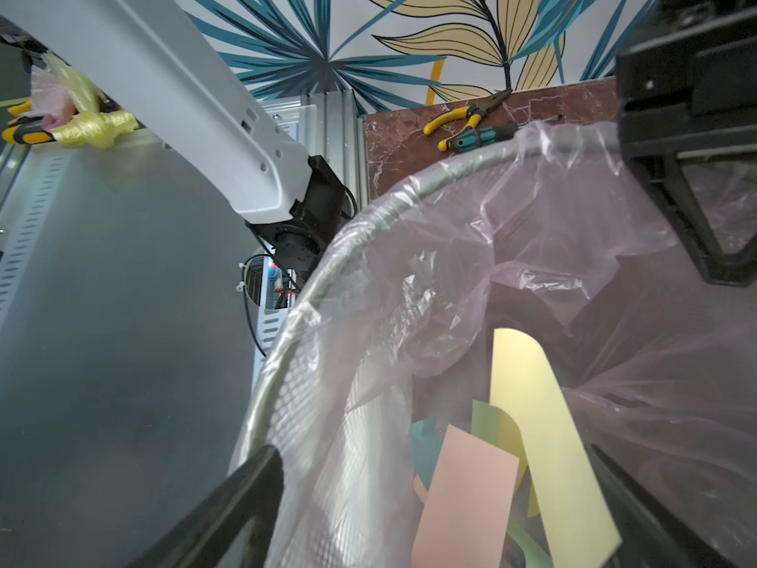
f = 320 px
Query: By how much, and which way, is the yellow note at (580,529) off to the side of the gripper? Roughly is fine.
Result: The off-center distance of the yellow note at (580,529) from the gripper centerline is 4 cm to the right.
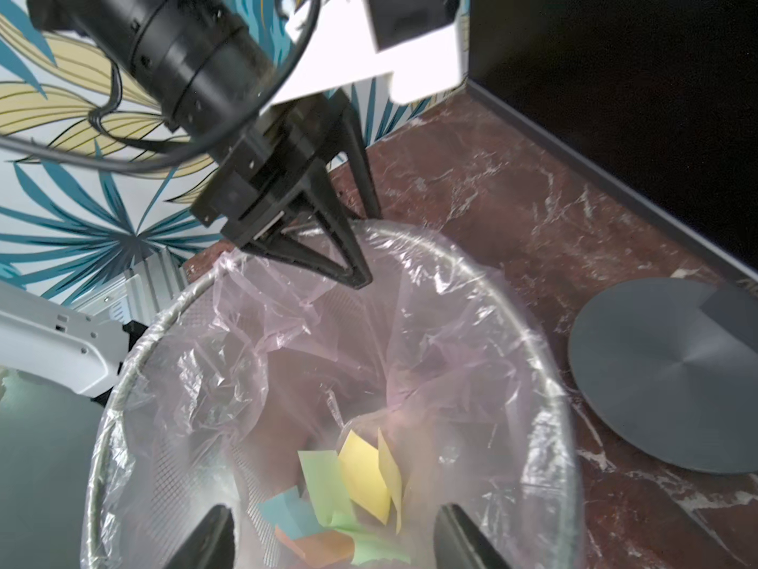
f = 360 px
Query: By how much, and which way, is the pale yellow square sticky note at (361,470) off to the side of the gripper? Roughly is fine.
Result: The off-center distance of the pale yellow square sticky note at (361,470) from the gripper centerline is 2 cm to the right.
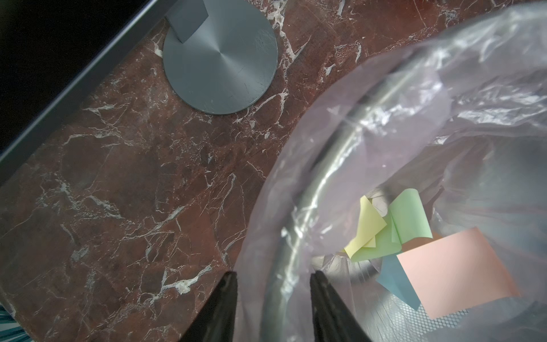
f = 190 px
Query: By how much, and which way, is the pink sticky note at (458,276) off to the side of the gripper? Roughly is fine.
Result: The off-center distance of the pink sticky note at (458,276) from the gripper centerline is 17 cm to the right.
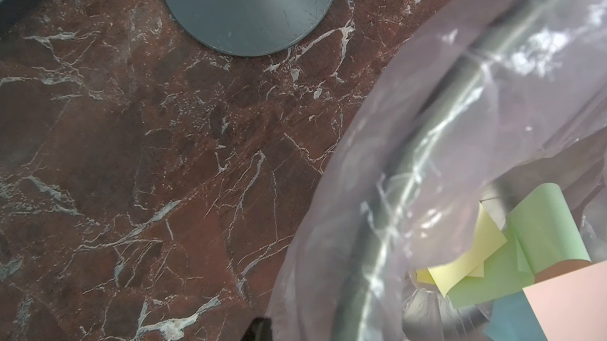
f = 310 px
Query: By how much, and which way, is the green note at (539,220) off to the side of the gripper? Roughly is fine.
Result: The off-center distance of the green note at (539,220) from the gripper centerline is 16 cm to the right.
